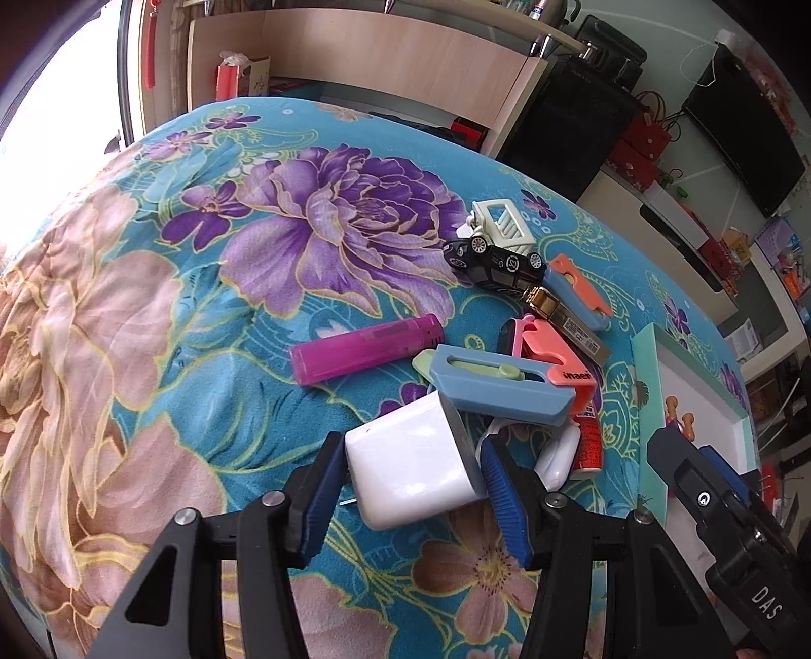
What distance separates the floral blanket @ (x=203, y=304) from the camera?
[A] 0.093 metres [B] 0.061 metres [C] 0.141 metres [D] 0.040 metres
C
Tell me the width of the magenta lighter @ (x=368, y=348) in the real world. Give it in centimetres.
2.0 centimetres
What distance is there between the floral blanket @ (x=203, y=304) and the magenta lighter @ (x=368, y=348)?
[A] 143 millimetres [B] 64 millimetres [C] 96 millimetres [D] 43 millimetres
C
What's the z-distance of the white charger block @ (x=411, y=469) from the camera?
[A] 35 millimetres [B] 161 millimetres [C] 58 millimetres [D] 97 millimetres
D
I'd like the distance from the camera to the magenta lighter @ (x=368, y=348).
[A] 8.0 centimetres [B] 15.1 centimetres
B
